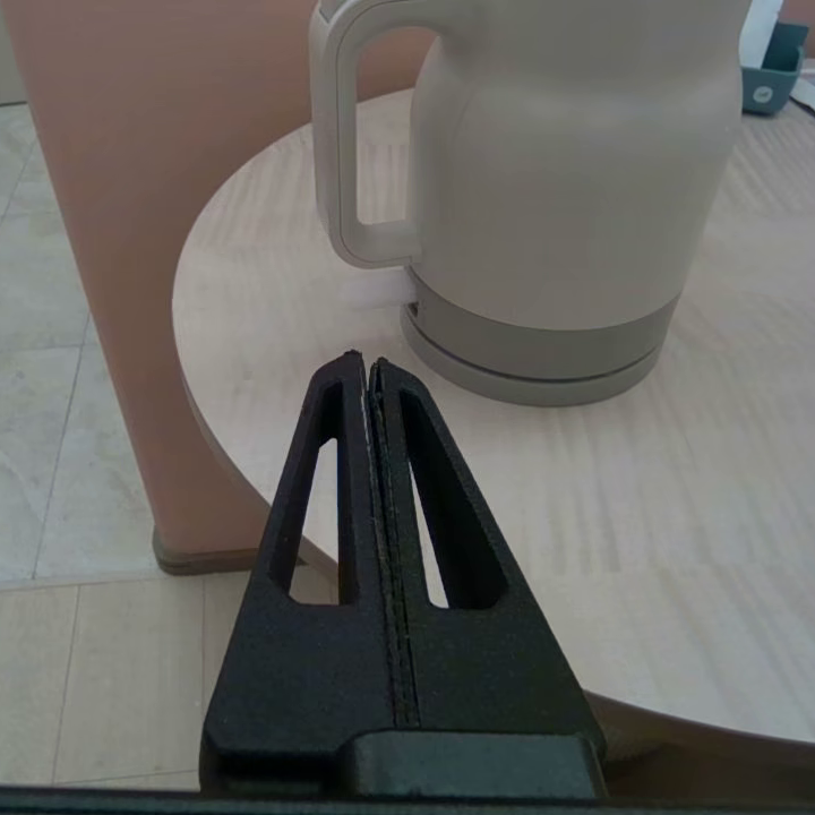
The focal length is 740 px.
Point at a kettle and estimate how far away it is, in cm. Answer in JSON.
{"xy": [578, 92], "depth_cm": 28.3}
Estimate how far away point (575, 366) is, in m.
0.365
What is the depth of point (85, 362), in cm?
159.3
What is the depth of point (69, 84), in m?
0.681
